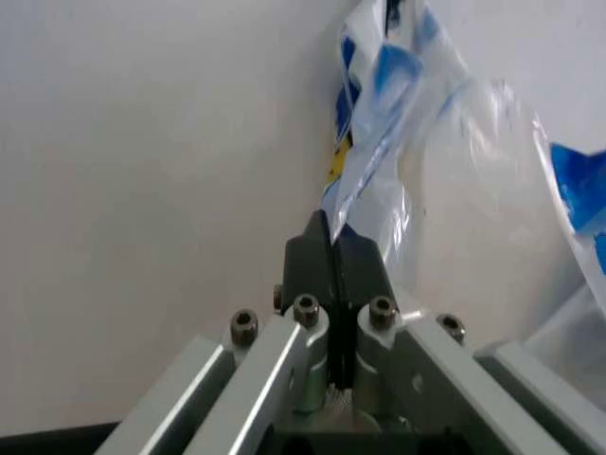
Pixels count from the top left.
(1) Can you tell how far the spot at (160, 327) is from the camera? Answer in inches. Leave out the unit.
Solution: 17.6
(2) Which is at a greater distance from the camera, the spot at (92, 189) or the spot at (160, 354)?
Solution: spot at (160, 354)
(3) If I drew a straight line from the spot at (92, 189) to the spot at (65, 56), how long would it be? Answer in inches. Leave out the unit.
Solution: 4.2
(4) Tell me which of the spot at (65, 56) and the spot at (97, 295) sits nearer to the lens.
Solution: spot at (65, 56)
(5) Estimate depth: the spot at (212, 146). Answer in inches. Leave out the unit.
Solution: 14.9
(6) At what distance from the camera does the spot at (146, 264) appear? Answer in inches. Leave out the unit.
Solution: 16.0
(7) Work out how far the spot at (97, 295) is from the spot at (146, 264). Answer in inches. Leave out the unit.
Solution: 2.8
